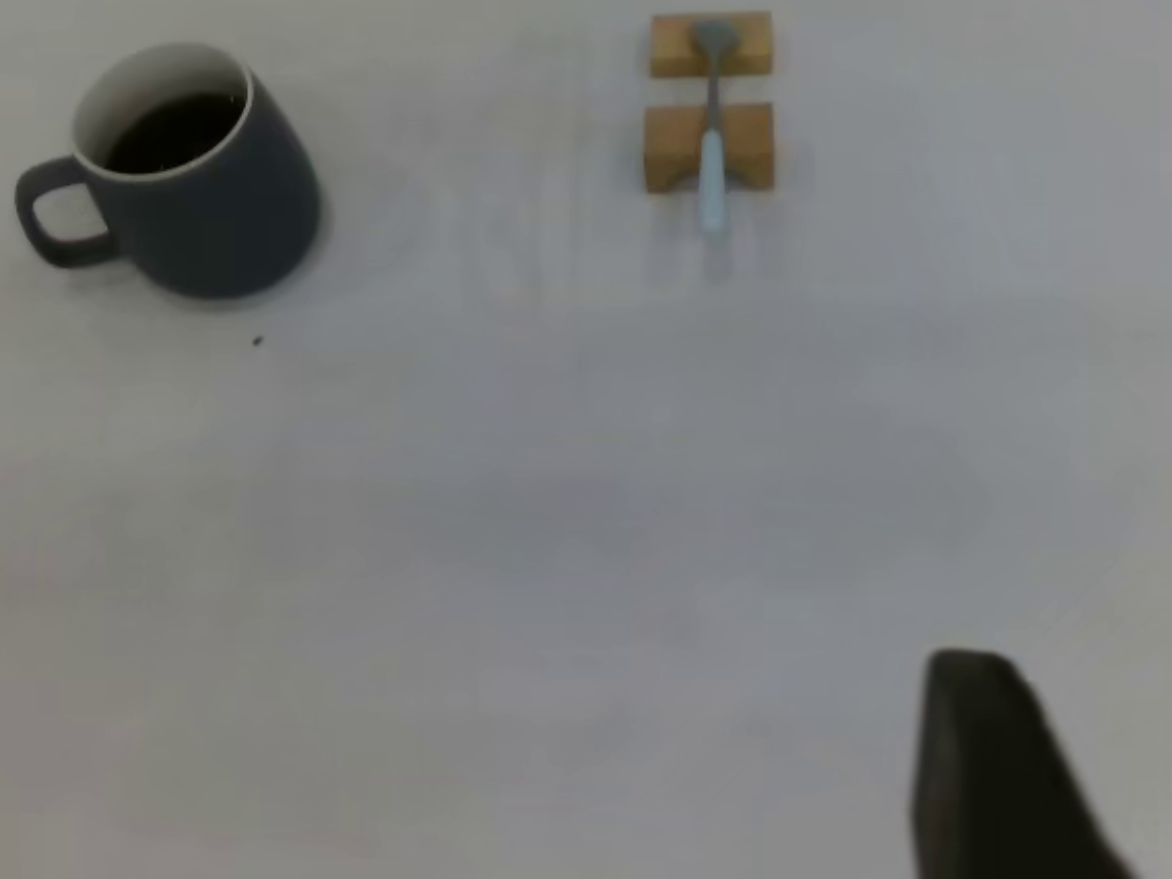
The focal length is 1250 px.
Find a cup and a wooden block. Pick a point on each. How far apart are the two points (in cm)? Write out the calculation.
Cup: at (215, 223), depth ≈ 53.7 cm
Wooden block: at (675, 58), depth ≈ 62.4 cm
Gap in the image plane ≈ 22.1 cm
Depth gap = 62.4 − 53.7 = 8.7 cm
Straight-line distance = √(gap in the image plane² + depth gap²) = √(22.1² + 8.7²) = 23.8 cm
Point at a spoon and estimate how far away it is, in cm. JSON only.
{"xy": [717, 38], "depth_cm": 62.1}
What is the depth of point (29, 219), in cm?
56.2
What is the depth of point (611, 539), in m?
0.523
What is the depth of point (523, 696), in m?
0.495
